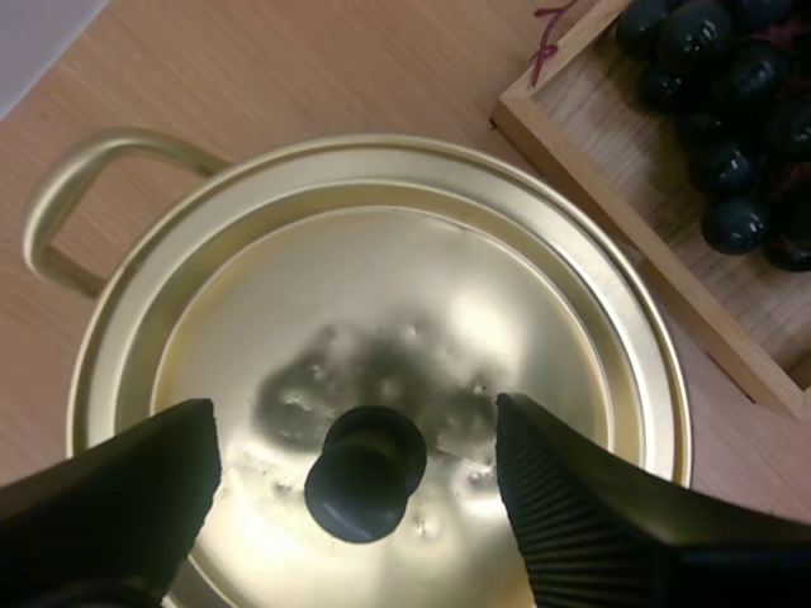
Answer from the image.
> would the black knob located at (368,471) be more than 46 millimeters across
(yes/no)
No
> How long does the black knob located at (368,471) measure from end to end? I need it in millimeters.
33 millimeters
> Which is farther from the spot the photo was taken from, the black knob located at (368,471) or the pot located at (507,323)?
The pot
